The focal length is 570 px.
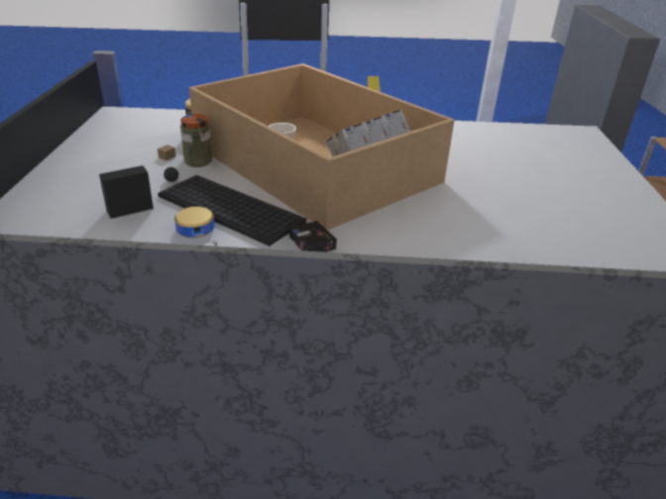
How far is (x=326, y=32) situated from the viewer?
2700 mm

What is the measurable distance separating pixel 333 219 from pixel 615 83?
126.2cm

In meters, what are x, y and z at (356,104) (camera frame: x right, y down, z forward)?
(0.066, -0.416, 1.641)

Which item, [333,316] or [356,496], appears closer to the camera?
[333,316]

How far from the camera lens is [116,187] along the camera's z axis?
1.253m

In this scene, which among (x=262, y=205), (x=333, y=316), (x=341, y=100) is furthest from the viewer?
(x=341, y=100)

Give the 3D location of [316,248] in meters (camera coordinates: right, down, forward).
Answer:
(-0.034, -0.003, 1.183)

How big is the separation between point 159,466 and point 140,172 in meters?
0.688

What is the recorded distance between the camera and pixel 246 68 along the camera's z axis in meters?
2.772

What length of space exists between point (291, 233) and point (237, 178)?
0.334m

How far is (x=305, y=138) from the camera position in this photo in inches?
67.37

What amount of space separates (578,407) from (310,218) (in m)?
0.673

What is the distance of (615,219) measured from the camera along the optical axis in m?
1.369

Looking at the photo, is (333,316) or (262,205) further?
(262,205)

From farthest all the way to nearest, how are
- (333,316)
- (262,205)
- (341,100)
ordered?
(341,100)
(262,205)
(333,316)

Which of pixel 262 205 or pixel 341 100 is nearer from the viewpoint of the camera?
pixel 262 205

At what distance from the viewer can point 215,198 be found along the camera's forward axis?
1348 millimetres

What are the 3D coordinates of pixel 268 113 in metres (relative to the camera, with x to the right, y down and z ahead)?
(-0.202, -0.423, 1.761)

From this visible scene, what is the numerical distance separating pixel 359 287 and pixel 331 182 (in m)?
0.301

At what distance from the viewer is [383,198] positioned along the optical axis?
1360mm

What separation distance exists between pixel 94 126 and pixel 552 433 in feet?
4.984

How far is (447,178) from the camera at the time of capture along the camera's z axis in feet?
4.983

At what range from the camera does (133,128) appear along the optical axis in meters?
1.742
